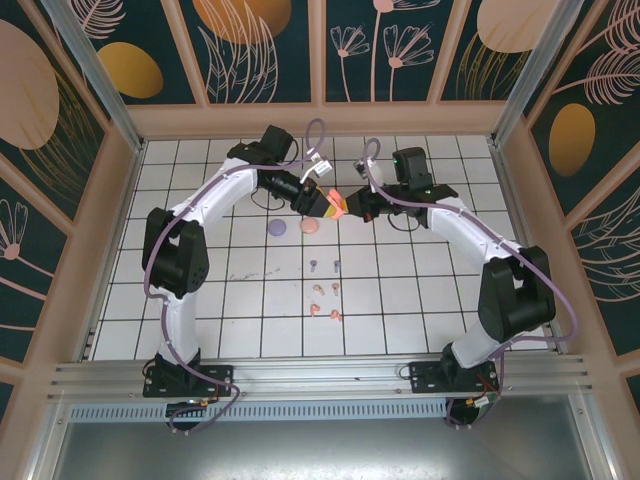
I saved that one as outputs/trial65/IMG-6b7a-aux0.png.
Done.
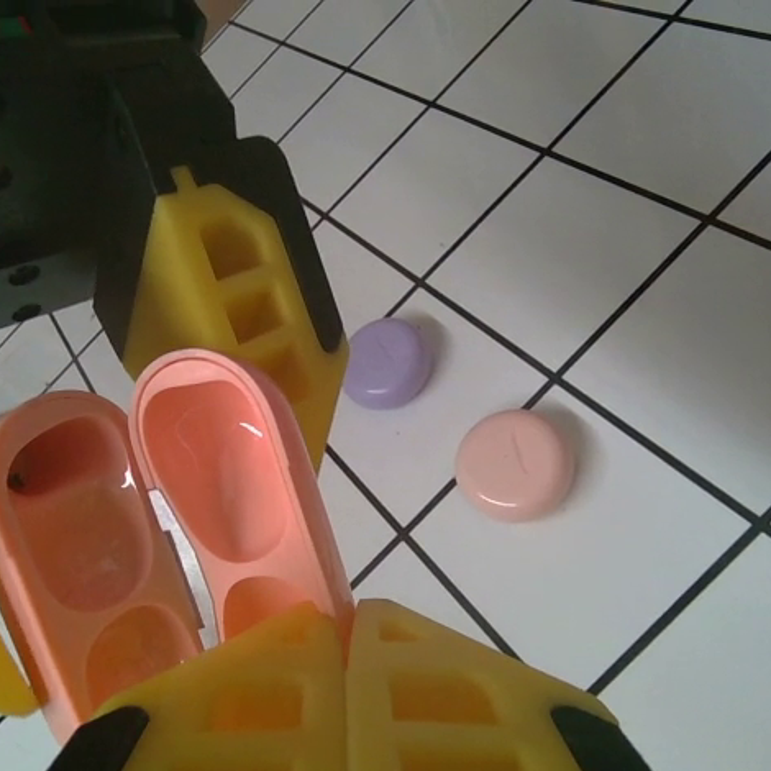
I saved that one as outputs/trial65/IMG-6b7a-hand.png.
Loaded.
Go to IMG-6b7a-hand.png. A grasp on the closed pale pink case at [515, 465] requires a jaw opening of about 4.8 cm.
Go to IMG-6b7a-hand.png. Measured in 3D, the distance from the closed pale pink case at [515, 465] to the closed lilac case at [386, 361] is 8.8 cm.
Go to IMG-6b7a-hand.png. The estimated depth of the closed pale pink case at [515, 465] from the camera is 26.6 cm.
